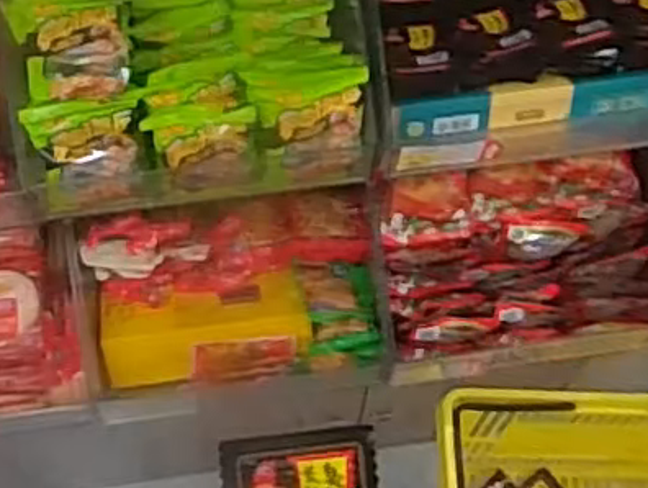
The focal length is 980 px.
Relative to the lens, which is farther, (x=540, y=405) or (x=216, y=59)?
(x=540, y=405)

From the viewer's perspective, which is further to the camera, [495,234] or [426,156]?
[495,234]

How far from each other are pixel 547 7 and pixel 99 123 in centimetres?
41.6

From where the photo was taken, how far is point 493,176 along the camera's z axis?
40.10 inches

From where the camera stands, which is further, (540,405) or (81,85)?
(540,405)

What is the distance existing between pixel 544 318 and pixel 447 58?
0.984 ft

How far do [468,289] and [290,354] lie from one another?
19.6 centimetres

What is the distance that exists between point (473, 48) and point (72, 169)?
370 mm

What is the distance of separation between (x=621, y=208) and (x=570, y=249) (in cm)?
6.3

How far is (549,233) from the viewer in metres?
1.016

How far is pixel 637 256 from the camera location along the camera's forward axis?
104.1 cm

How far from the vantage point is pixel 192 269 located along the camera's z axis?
3.395 ft

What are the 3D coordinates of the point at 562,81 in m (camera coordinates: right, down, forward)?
(0.214, -0.144, 0.916)

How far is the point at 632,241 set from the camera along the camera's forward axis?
3.398 ft

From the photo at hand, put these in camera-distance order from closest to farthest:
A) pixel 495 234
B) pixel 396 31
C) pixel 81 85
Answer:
pixel 81 85
pixel 396 31
pixel 495 234

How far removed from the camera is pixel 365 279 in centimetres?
105.0

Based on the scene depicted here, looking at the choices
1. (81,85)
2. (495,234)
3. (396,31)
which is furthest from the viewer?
(495,234)

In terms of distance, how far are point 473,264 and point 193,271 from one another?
29.2 cm

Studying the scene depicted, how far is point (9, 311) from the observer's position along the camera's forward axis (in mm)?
969

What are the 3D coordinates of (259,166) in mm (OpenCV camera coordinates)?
(-56, -65, 857)

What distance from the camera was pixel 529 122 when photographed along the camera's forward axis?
0.932 metres

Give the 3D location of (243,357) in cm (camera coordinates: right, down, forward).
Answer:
(-8.4, 11.8, 100.8)

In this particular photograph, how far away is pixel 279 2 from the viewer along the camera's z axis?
0.951 meters
